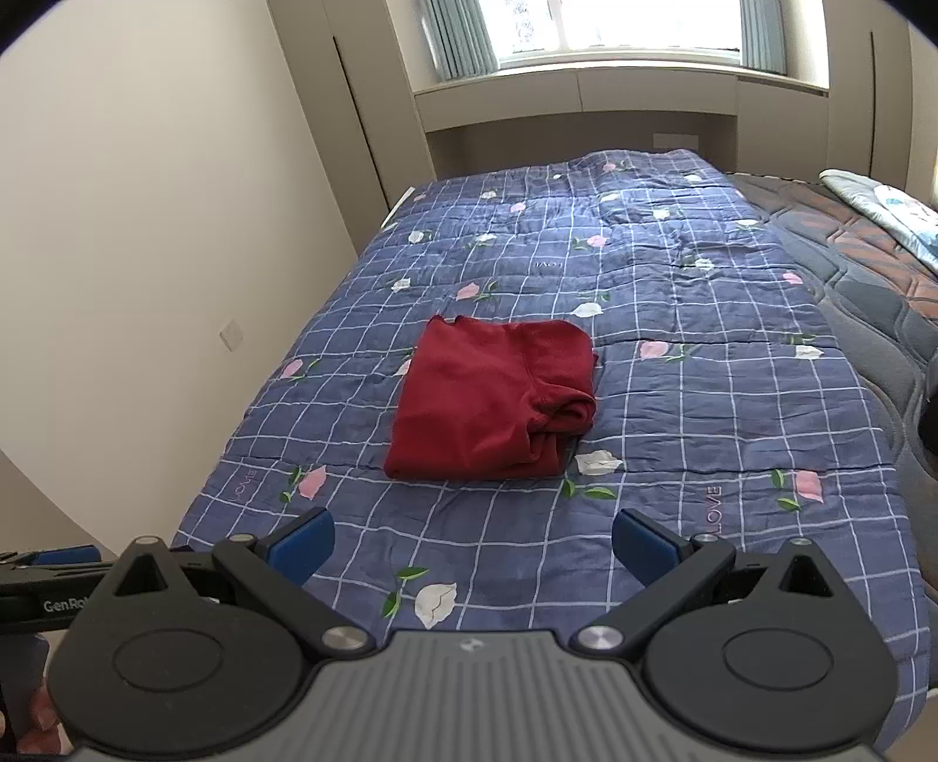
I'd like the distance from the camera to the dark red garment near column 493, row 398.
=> Approx. 0.524 m.
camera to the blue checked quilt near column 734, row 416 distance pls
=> Approx. 0.465 m.
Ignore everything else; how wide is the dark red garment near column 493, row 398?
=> Approx. 0.242 m.
